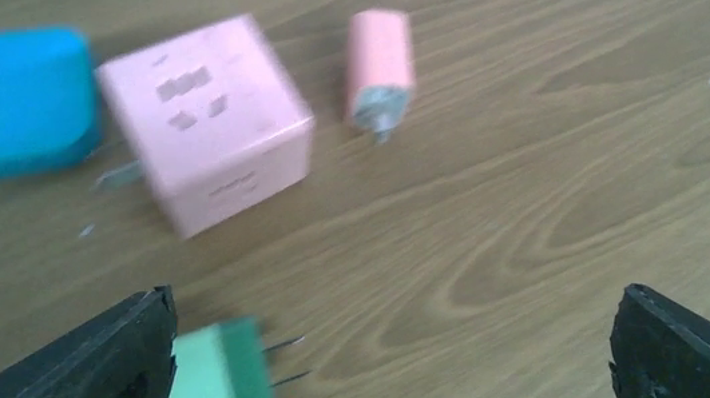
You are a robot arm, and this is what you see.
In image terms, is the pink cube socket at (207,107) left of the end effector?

Yes

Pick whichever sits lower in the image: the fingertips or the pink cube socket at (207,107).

The fingertips

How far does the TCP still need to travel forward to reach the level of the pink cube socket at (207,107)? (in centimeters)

Approx. 10.5 centimetres

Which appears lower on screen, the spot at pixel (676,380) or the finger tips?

The spot at pixel (676,380)

